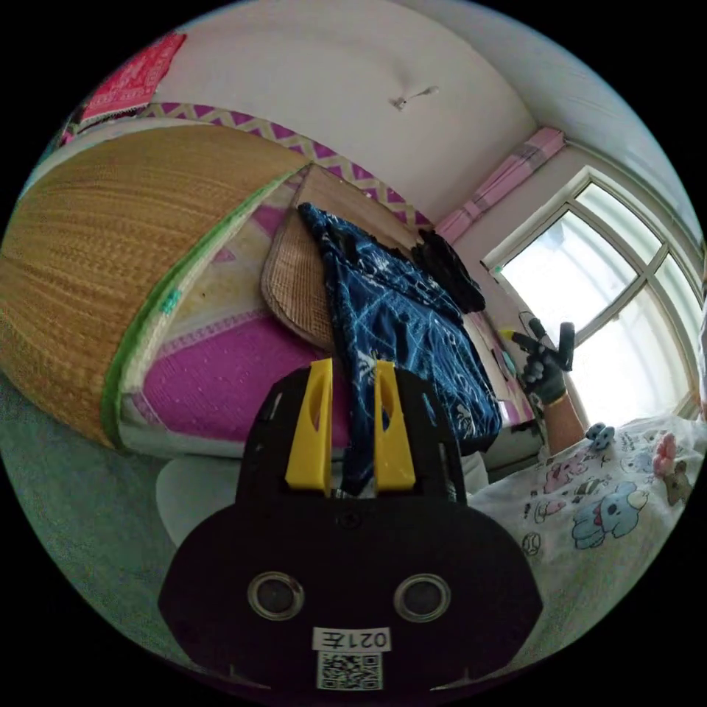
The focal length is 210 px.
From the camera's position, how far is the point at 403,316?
37.7 centimetres

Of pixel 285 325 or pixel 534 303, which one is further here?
pixel 534 303

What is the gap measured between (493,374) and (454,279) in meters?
0.421

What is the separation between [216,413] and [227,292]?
0.452 feet

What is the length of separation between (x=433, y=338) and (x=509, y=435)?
1.212 metres

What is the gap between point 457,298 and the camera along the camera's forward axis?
2.713 feet

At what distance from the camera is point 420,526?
4.3cm

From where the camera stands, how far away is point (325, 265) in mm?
328

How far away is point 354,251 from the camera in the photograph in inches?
15.79

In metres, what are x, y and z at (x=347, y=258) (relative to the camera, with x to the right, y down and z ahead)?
(-0.019, -0.196, 0.376)

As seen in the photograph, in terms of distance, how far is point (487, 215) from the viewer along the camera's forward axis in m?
1.493

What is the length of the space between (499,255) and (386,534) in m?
2.162

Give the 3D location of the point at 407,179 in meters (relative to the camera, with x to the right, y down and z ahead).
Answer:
(0.480, -1.724, 1.512)

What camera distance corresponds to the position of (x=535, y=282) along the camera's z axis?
49.86 inches

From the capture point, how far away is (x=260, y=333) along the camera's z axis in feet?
0.652

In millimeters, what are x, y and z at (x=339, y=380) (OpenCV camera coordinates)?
(-21, 23, 227)

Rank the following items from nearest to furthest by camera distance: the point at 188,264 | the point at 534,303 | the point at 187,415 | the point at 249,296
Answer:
1. the point at 187,415
2. the point at 188,264
3. the point at 249,296
4. the point at 534,303

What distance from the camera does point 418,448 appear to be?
0.234ft

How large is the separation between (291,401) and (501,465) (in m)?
1.573

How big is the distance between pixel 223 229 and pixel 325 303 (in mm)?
180

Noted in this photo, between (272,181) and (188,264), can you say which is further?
(272,181)

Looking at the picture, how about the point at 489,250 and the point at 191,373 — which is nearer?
the point at 191,373

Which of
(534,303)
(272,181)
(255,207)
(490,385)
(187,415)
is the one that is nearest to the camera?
(187,415)
